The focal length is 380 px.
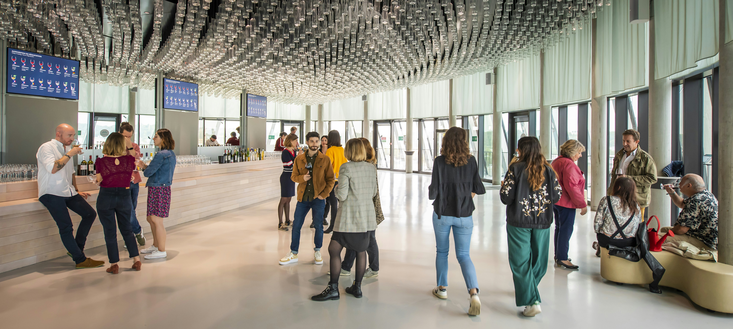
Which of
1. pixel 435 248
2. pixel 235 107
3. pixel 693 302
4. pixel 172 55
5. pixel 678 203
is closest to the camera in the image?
pixel 693 302

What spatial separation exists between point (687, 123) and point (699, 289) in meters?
3.72

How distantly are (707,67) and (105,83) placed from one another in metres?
13.8

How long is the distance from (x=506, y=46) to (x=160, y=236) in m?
8.13

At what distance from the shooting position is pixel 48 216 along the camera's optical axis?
4.67 meters

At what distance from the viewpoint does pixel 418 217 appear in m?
7.79

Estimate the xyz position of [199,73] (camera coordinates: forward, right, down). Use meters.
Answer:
(10.90, -4.77, -2.60)

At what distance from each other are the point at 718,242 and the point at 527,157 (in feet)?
7.15

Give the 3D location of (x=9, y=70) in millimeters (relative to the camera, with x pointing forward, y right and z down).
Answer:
(6801, -6388, -1684)

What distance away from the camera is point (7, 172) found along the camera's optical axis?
4.58 metres

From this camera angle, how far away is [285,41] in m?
8.02

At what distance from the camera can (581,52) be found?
28.4 feet

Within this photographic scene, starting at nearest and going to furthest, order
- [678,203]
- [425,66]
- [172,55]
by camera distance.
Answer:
[678,203]
[172,55]
[425,66]

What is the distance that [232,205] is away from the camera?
8695 mm

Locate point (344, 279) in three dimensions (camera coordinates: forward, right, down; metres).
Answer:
(4.11, -0.23, 1.24)

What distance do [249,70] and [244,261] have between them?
22.6 ft

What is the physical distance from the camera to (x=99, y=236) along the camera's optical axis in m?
5.36

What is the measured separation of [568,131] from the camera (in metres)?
10.2

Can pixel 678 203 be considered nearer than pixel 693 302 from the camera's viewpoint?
No

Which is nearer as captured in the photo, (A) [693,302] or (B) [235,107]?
(A) [693,302]

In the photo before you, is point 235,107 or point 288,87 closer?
point 288,87

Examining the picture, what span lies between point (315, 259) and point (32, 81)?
674 cm

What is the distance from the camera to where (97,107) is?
11.4m
